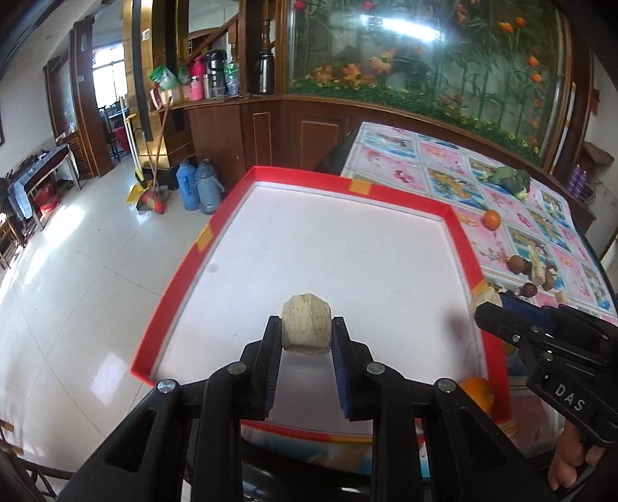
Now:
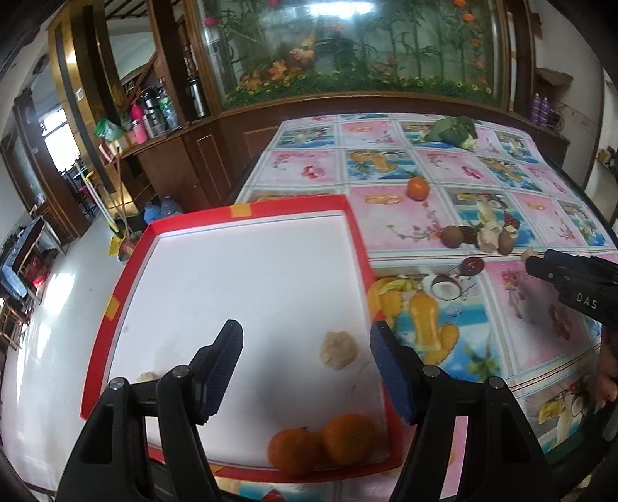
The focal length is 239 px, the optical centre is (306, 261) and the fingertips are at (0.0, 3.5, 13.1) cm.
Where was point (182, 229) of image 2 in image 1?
[288, 184]
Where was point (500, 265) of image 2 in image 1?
[543, 296]
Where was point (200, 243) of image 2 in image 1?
[306, 204]
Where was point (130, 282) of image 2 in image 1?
[225, 218]
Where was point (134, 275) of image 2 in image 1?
[230, 212]
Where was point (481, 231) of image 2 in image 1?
[534, 266]
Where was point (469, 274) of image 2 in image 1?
[527, 295]
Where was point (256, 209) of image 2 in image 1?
[373, 190]
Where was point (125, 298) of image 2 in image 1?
[218, 233]
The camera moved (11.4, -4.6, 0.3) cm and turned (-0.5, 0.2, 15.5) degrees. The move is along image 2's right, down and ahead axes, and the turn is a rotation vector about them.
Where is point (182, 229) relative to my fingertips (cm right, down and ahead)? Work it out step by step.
Match in image 1: (288, 184)
Lens distortion: too large to triangulate
Depth by eye ≈ 28.2 cm
Right of the camera ≈ -16.3 cm
Down from the camera ≈ -4.2 cm
From the fingertips = (right, down, depth) - fingertips = (-16.3, -4.2, 28.2) - (0.0, 3.5, 13.1) = (-16.3, -7.7, 15.1) cm
Between the fingers? no
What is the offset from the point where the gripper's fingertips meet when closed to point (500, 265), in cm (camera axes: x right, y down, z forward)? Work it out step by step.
Match in image 1: (543, 296)
Lens distortion: too large to triangulate
Depth by eye ≈ 20.0 cm
Right of the camera ≈ 21.4 cm
Down from the camera ≈ 0.5 cm
From the fingertips = (right, down, depth) - fingertips = (21.4, 0.5, 20.0) - (0.0, 3.5, 13.1) = (21.4, -3.0, 6.9) cm
Between the fingers? no
